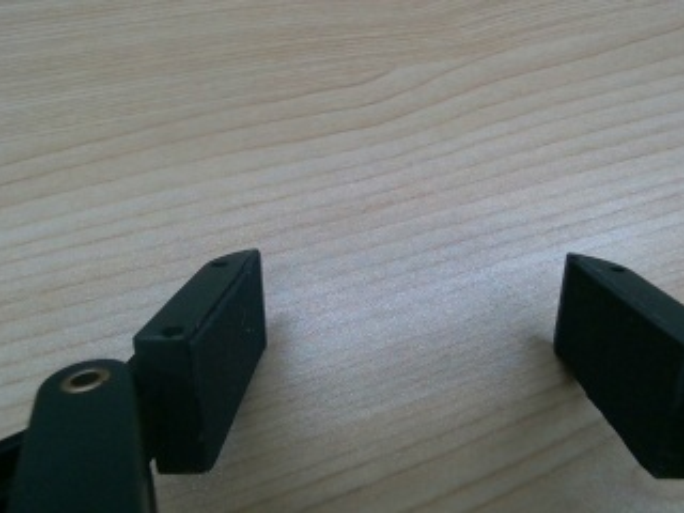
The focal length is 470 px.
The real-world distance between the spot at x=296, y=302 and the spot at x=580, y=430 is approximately 0.073 m.
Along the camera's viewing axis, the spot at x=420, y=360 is 0.110 m out.
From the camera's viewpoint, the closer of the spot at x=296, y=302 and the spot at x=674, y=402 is the spot at x=674, y=402.
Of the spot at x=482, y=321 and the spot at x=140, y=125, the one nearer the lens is the spot at x=482, y=321.
